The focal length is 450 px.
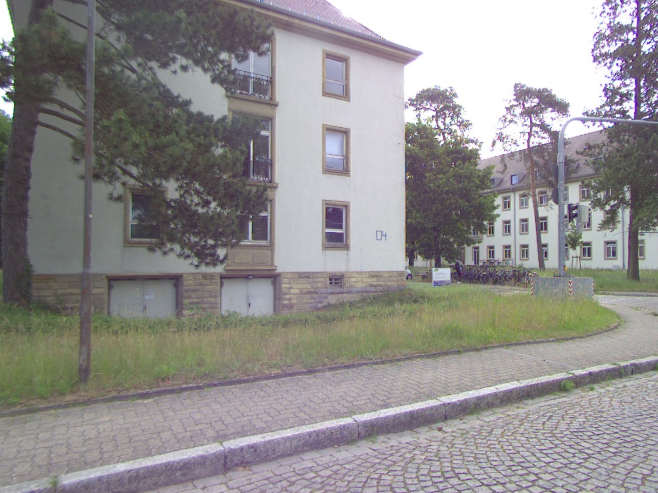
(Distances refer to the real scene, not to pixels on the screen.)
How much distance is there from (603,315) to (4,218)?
51.1 feet

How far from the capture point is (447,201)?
34294 mm

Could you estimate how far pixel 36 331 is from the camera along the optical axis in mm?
6774

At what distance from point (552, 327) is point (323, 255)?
13.0m

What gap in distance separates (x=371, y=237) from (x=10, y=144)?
15.0 m

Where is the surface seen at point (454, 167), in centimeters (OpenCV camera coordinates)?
(968, -583, 3472)

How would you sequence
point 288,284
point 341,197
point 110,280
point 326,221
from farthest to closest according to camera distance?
1. point 326,221
2. point 341,197
3. point 288,284
4. point 110,280

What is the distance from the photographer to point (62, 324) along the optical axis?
305 inches

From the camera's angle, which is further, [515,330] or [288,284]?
[288,284]

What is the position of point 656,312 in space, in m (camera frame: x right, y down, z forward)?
(9.88, 1.92, 13.42)

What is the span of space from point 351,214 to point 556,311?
1298 cm

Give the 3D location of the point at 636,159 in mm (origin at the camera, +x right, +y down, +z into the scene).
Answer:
(17437, -4758, 25327)

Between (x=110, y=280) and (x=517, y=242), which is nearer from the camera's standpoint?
(x=110, y=280)

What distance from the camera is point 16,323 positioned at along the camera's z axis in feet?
27.0

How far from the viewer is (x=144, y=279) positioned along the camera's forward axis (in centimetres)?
1768

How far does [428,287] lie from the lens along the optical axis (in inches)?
873

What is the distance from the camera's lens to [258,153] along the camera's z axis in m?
22.2

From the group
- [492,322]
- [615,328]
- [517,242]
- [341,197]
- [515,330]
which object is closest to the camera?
[515,330]

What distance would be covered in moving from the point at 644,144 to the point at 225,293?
23601mm

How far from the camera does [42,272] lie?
15731 millimetres

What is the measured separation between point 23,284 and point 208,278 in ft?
22.6

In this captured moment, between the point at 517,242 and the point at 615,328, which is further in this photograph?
the point at 517,242

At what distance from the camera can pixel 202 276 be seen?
1837 centimetres
